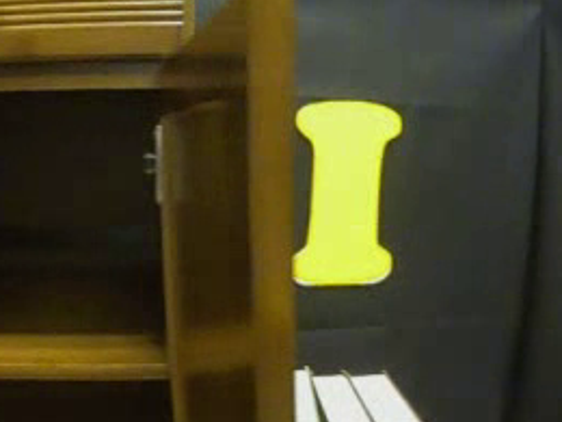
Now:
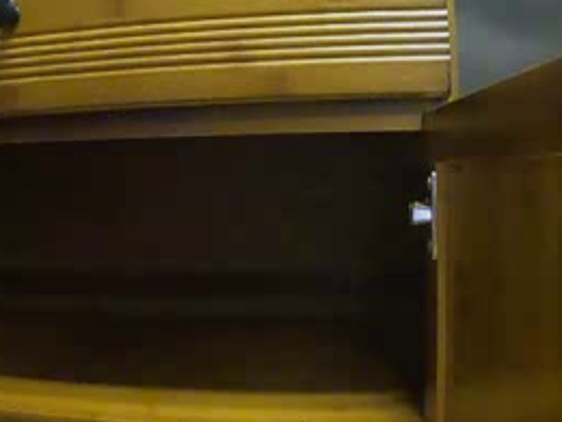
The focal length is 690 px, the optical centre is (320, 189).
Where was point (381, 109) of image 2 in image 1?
[121, 68]
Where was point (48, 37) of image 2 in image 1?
out of view
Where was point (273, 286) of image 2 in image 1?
[49, 241]
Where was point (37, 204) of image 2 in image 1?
out of view
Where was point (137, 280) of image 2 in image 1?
out of view
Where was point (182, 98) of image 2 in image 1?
out of view
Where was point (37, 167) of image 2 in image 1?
out of view
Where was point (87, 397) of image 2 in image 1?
out of view
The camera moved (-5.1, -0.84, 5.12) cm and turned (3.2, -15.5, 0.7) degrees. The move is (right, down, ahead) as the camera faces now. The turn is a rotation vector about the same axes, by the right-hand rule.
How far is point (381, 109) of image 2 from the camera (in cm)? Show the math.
Match in image 1: (121, 68)
Lens distortion: too large to triangulate
Depth by eye ≈ 41.8 cm
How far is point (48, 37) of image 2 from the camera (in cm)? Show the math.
Match in image 1: out of view, so can't triangulate
Depth by eye ≈ 42.2 cm
